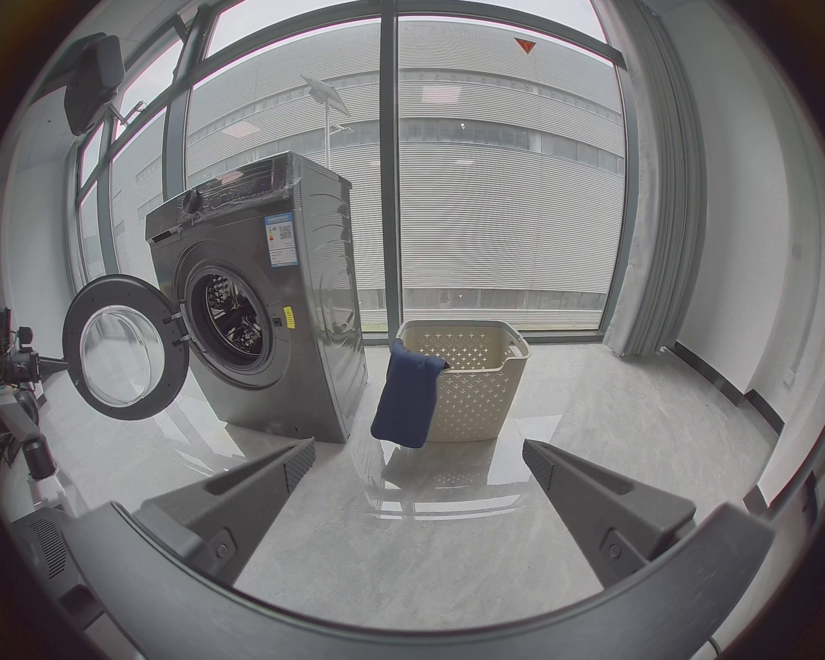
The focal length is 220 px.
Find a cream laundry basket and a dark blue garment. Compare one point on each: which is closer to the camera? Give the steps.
Cream laundry basket: pixel (485, 354), depth ≈ 81.2 cm
Dark blue garment: pixel (405, 411), depth ≈ 57.6 cm
Depths: 57.6 < 81.2
Closer to the camera: dark blue garment
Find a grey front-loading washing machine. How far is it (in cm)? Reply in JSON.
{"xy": [253, 248], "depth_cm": 41.1}
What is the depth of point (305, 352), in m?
0.523
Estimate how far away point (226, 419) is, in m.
0.700
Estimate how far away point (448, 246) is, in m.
1.159
